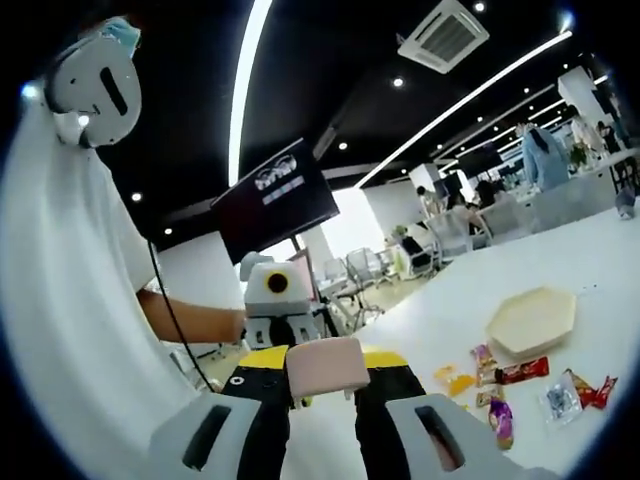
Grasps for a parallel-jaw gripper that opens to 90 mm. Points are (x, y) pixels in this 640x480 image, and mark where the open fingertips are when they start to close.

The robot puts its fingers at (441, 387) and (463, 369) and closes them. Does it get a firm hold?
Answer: Yes

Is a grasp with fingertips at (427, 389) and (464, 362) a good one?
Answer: Yes

